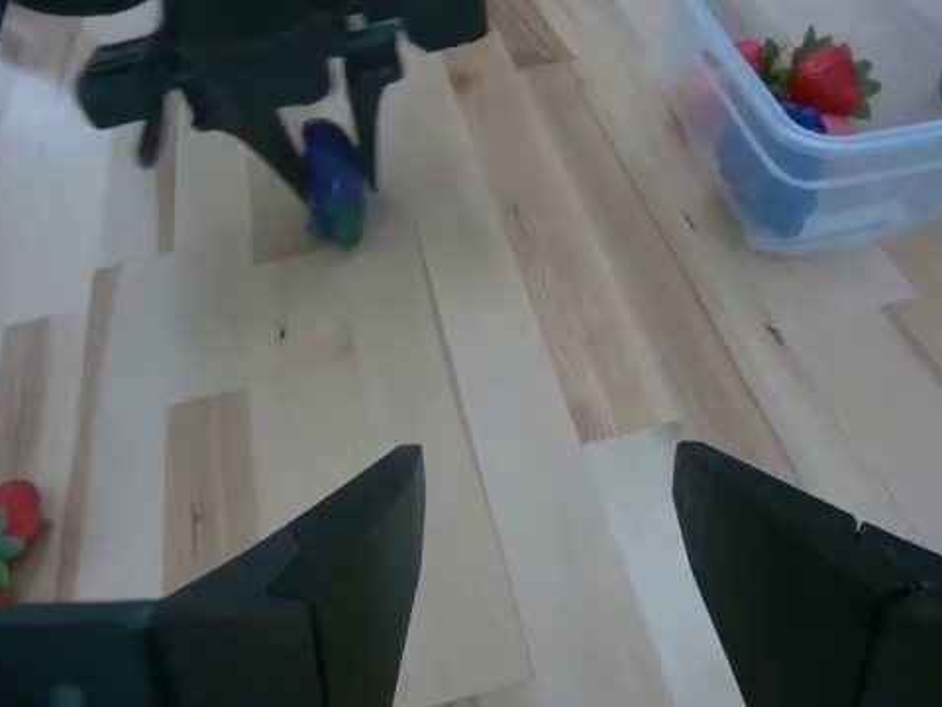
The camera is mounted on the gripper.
Could you work out the full three-part move from my fingertips to the red strawberry at (14, 493) in inches? The end effector reaches the red strawberry at (14, 493) with its fingertips after moving 8.0 inches left, 3.3 inches down and 4.8 inches forward.
